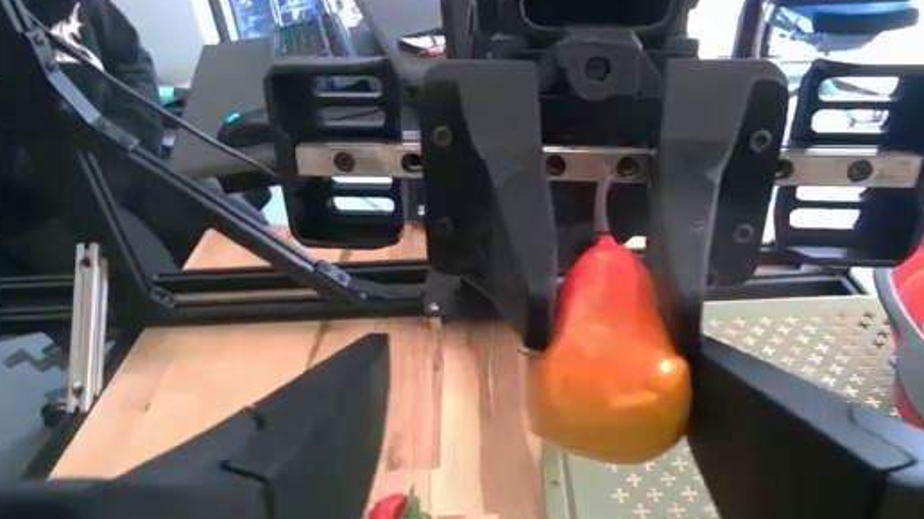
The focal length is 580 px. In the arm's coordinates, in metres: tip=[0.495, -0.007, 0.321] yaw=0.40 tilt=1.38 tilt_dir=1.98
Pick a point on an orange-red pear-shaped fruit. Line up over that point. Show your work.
Orange-red pear-shaped fruit: pixel (607, 360)
Spot straight below the gripper: (541, 349)
Gap right in the image ~ 0.009 m
Gap up in the image ~ -0.017 m
Image right, in the arm's axes = (cos(yaw), sin(yaw)) = (cos(0.40), sin(0.40)) = (0.921, 0.389)
Image up, in the arm's axes = (-sin(yaw), cos(yaw)) = (-0.389, 0.921)
Move = gap right * image right + gap up * image up = 0.009 * (0.921, 0.389) + (-0.017) * (-0.389, 0.921) = (0.015, -0.012) m
Goal = tip + move = (0.495, -0.007) + (0.015, -0.012) = (0.510, -0.019) m
Distance to move = sqrt(0.015**2 + (-0.012)**2) = 0.019 m
Lined up already (within 0.02 m)? 0.019 < 0.02, so yes
